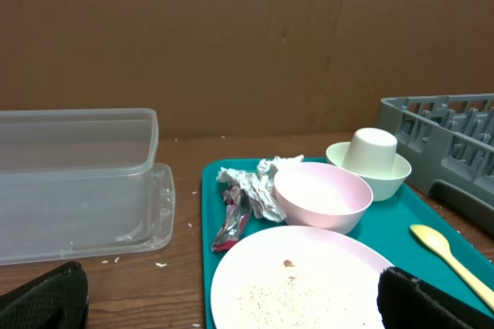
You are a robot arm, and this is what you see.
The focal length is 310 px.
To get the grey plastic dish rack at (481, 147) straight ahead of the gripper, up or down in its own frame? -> down
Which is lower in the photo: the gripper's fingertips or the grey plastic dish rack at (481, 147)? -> The gripper's fingertips
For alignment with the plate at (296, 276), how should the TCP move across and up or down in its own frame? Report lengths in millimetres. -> 63 to the right; 158 down
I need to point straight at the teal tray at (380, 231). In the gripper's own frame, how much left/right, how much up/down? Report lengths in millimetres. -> 184 to the right; 165 down
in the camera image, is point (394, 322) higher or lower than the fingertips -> Lower
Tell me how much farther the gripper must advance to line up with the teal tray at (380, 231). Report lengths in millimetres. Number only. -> 240
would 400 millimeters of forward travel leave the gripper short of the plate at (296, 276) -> No
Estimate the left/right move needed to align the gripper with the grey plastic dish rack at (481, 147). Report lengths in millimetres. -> 316 to the right
